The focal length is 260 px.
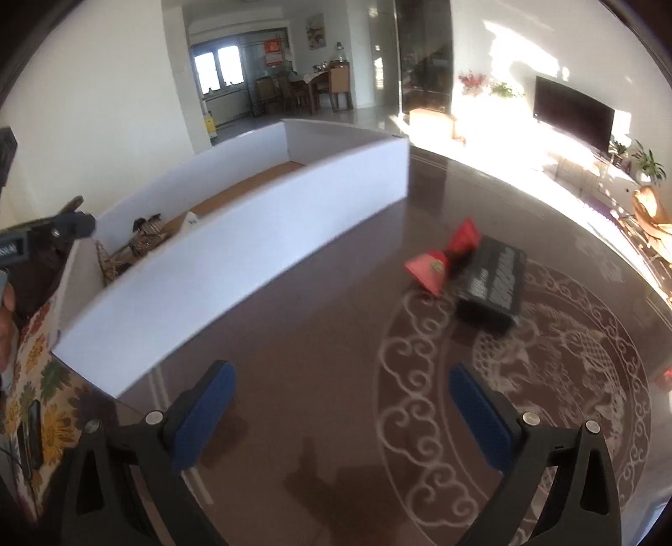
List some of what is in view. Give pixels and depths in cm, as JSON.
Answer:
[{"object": "red folded paper packet", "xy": [441, 263], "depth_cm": 24.5}, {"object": "dark brown patterned desk", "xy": [319, 345], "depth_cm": 21.5}]

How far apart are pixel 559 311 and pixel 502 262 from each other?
3.80 inches

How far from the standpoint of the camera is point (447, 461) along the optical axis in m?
0.140

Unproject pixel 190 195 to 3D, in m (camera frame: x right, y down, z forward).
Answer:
(-0.281, -0.170, 0.398)

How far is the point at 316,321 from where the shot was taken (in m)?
0.232

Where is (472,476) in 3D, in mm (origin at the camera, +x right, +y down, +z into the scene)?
(92, 134, 128)

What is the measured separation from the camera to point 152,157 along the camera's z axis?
150.6 centimetres

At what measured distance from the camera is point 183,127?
155.7 cm

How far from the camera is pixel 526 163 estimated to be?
6.186 ft

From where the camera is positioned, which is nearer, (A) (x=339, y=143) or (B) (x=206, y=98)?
(A) (x=339, y=143)

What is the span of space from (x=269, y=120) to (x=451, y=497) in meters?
4.866

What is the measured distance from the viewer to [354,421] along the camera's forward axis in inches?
6.70

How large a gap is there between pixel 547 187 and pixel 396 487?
8.260 ft

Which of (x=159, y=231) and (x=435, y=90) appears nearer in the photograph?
(x=159, y=231)

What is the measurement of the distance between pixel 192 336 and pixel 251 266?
0.097 meters

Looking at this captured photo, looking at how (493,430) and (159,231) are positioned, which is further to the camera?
(159,231)

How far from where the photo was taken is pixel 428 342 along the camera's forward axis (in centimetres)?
20.8

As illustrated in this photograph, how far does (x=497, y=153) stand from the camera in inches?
81.47
